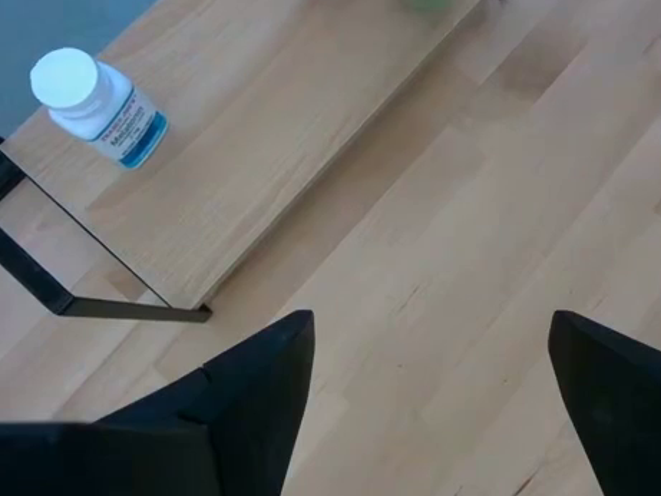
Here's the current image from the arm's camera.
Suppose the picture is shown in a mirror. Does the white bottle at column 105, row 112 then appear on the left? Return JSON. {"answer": "no"}
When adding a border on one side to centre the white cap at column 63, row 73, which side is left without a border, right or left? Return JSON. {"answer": "right"}
